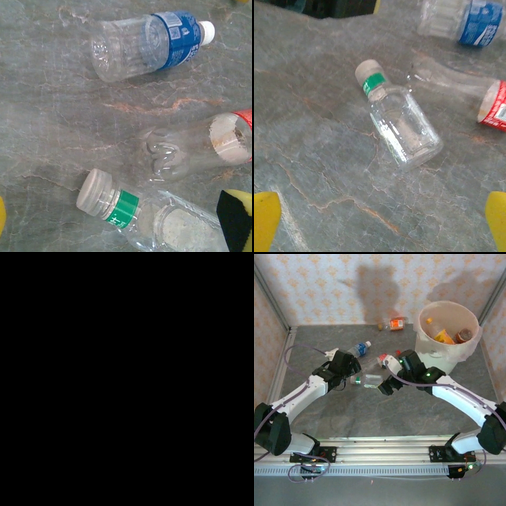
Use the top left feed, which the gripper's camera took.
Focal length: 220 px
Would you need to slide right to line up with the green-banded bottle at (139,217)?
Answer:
yes
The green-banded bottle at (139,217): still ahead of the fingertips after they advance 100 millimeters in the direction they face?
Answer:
no
